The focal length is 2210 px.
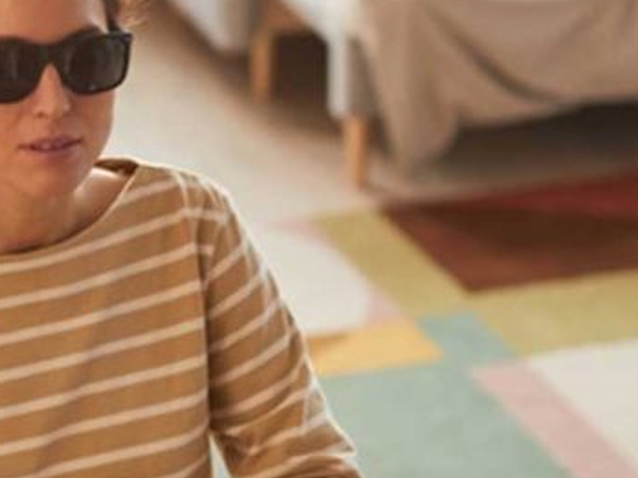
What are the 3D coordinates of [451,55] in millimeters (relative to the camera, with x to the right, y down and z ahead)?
(237, -329, 4017)

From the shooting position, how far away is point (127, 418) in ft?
5.35

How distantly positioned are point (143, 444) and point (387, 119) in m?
2.50

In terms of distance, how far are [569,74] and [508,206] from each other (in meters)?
0.26

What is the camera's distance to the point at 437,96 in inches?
160

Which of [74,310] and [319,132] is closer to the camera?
[74,310]

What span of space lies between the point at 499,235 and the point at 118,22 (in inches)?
93.0

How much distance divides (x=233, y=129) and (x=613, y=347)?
122 cm

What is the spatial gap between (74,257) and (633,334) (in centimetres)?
208

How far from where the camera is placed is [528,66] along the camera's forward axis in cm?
406

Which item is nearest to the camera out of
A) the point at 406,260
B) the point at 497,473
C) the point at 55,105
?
the point at 55,105

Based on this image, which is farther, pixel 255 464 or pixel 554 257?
pixel 554 257

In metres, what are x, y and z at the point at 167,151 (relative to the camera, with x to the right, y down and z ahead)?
(-0.30, -0.17, 4.38)

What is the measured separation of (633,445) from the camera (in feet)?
10.6

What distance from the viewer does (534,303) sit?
368 cm

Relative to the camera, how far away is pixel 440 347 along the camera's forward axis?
139 inches

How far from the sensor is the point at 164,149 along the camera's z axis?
4.39m

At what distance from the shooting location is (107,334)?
5.32 feet

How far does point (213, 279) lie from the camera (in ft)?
5.45

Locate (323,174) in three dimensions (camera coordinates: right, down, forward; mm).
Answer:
(8, -123, 4253)

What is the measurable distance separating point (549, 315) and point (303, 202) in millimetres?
652

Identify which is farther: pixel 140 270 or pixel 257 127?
pixel 257 127

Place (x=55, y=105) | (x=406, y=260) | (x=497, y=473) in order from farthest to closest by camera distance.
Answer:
(x=406, y=260)
(x=497, y=473)
(x=55, y=105)
